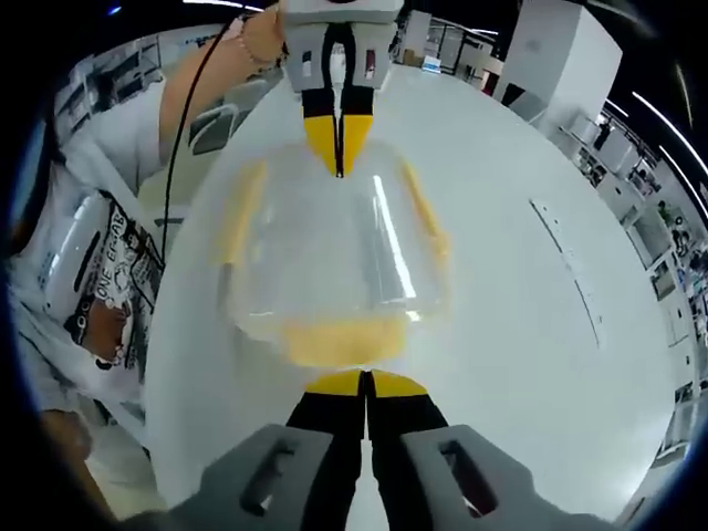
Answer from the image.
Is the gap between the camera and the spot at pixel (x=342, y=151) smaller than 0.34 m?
yes
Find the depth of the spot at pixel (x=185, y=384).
14.2 cm
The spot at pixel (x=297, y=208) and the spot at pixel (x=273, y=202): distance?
3.4 cm
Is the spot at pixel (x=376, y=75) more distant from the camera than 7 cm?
yes
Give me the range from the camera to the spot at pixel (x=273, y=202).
26.6 cm
